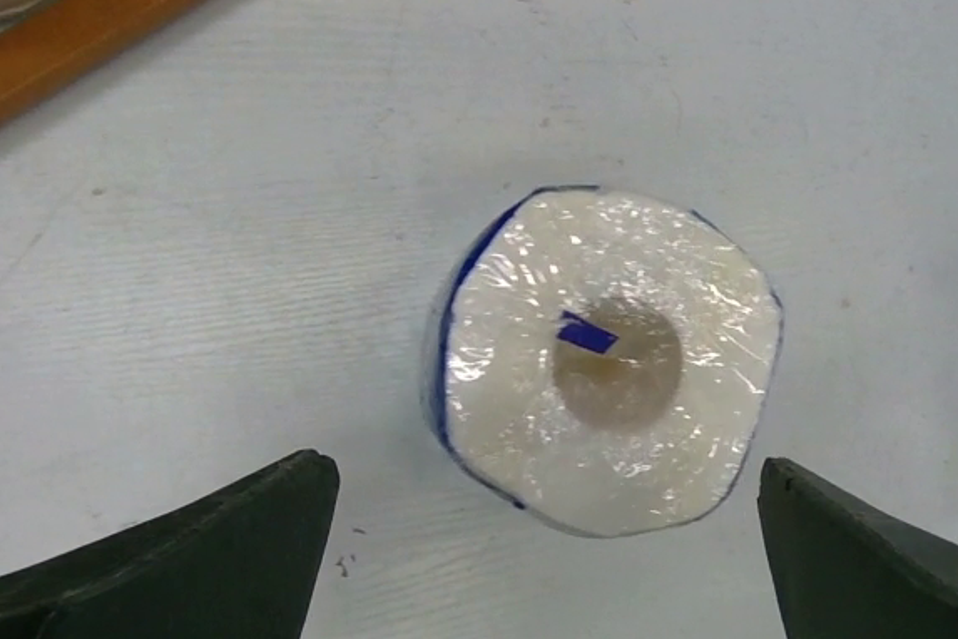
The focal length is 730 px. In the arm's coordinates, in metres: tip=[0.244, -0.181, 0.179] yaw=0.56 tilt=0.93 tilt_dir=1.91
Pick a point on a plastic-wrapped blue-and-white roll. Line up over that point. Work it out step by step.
Plastic-wrapped blue-and-white roll: pixel (609, 323)
Spot straight below the gripper: (493, 449)
Gap right in the image ≈ 0.035 m
Gap up in the image ≈ 0.036 m
Image right, in the arm's axes = (cos(yaw), sin(yaw)) = (cos(0.56), sin(0.56)) = (0.847, 0.531)
Image up, in the arm's axes = (-sin(yaw), cos(yaw)) = (-0.531, 0.847)
Move = gap right × image right + gap up × image up = 0.035 × (0.847, 0.531) + 0.036 × (-0.531, 0.847) = (0.011, 0.049) m
New position = tip + move = (0.244, -0.181) + (0.011, 0.049) = (0.255, -0.132) m
Distance to move = √(0.011² + 0.049²) = 0.050 m
Already lined up (within 0.02 m)? 0.050 ≥ 0.02, so no
